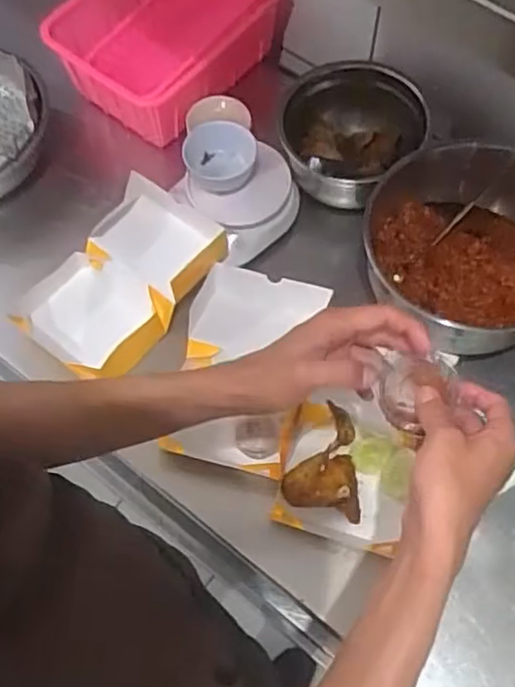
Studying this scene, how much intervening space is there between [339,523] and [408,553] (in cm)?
34.3

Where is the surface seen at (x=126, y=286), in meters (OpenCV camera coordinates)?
(-0.170, -0.069, 0.873)

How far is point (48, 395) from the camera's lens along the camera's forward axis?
0.504 m

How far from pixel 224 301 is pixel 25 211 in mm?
330

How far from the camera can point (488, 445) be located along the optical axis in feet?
1.437

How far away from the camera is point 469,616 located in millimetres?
674

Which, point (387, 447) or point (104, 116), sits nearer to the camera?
point (387, 447)

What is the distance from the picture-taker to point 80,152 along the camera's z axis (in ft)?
3.335

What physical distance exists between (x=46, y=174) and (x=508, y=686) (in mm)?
907

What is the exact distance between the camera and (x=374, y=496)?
752 mm

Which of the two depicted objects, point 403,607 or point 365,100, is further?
point 365,100

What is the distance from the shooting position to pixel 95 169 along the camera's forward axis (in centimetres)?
100.1

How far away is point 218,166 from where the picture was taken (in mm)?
909

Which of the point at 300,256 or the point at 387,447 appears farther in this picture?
the point at 300,256

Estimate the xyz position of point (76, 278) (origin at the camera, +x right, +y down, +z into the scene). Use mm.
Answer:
(-239, -80, 893)

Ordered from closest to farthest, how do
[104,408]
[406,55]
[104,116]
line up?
[104,408], [406,55], [104,116]

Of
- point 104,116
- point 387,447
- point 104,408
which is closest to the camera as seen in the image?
point 104,408

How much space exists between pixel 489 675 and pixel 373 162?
2.210 feet

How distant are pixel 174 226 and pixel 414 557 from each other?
0.604 meters

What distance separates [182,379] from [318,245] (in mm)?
533

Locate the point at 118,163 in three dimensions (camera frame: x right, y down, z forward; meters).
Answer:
(-0.199, -0.251, 0.996)

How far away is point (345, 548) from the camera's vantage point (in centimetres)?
72.1

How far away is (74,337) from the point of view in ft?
2.853
